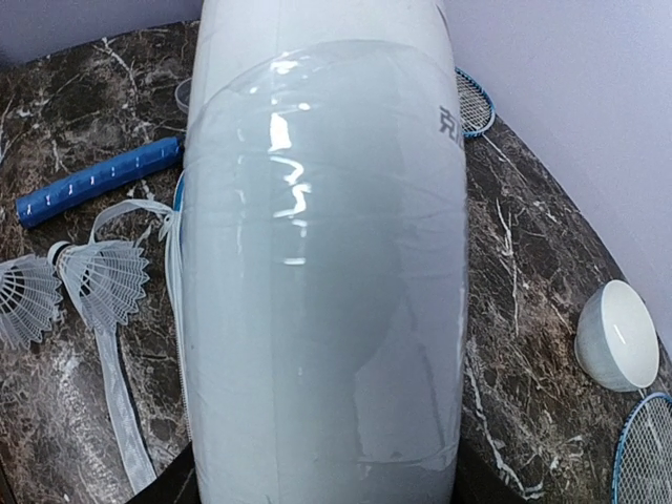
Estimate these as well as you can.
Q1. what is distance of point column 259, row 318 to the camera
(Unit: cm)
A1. 5.1

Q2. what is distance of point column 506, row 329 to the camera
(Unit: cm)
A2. 30.3

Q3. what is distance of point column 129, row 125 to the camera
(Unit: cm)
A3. 31.0

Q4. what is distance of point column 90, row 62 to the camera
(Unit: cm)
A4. 34.6

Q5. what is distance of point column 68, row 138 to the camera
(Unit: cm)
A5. 28.3

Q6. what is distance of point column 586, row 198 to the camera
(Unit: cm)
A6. 45.9

